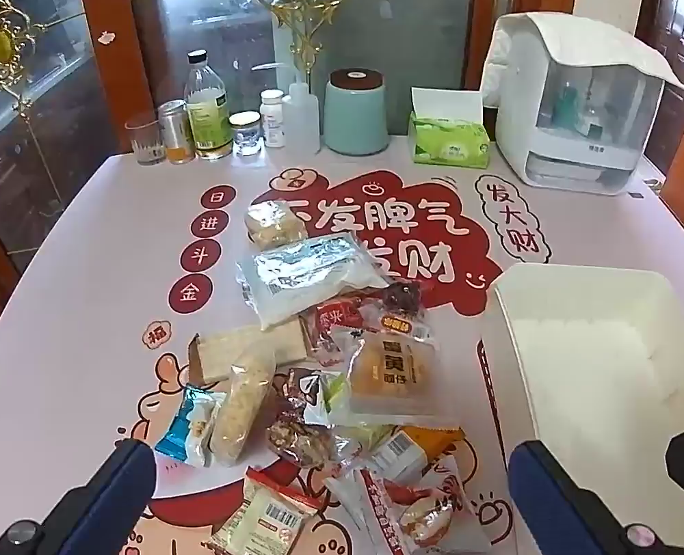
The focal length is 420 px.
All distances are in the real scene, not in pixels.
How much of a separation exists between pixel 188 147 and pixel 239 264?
329 millimetres

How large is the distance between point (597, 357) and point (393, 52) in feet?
1.99

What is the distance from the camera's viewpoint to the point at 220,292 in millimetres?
484

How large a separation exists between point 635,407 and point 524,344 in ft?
0.51

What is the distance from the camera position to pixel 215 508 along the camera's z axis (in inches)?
12.12

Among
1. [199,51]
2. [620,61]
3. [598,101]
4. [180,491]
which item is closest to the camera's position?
[180,491]

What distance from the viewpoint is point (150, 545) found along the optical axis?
0.28 meters

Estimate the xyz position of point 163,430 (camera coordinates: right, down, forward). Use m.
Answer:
(-0.171, 0.144, 0.357)

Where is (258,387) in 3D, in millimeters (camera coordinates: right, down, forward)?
(-70, 91, 339)

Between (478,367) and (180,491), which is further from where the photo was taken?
(478,367)

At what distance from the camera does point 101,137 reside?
823 mm

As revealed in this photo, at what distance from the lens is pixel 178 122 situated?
66.1 centimetres

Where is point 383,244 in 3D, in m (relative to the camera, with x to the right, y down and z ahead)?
(0.053, -0.043, 0.544)

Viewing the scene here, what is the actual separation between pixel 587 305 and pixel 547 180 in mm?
304

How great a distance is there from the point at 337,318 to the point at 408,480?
0.567 ft

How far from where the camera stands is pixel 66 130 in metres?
0.77

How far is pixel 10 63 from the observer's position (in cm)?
60.7

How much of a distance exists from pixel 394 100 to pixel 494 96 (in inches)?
7.64

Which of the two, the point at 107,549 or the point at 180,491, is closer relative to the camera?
the point at 107,549

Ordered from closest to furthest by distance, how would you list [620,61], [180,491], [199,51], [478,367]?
[180,491], [478,367], [620,61], [199,51]

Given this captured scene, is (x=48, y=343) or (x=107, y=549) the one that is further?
(x=48, y=343)

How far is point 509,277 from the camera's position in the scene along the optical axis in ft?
1.32

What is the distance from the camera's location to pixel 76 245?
55.9 cm
